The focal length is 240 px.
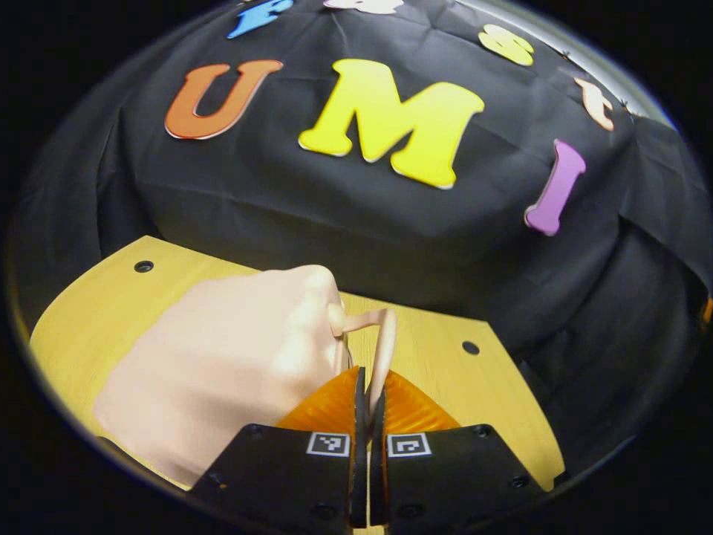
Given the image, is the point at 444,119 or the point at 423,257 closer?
the point at 444,119

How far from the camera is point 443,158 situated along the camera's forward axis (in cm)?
40.9

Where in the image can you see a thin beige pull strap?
[385, 342]

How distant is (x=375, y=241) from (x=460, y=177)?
0.805 feet

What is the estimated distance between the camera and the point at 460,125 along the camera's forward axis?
14.54 inches

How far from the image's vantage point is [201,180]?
0.445m

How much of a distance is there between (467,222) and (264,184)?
18.13 inches

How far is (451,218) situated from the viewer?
0.477 meters

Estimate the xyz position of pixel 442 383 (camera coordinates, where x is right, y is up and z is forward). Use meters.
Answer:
(0.170, -0.269, 0.404)

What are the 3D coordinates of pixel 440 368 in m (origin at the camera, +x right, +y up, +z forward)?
(0.177, -0.248, 0.443)

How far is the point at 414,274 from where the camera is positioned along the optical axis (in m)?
0.563

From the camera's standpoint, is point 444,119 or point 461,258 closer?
point 444,119

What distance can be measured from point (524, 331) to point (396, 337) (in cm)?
47.4

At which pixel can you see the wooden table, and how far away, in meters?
(436,350), 0.494 meters

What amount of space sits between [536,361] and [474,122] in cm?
86.9

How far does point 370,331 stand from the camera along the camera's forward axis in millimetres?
504

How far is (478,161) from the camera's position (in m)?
0.405

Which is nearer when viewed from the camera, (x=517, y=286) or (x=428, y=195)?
(x=428, y=195)

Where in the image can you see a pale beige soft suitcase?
[228, 363]

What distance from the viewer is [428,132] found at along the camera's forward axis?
1.259ft
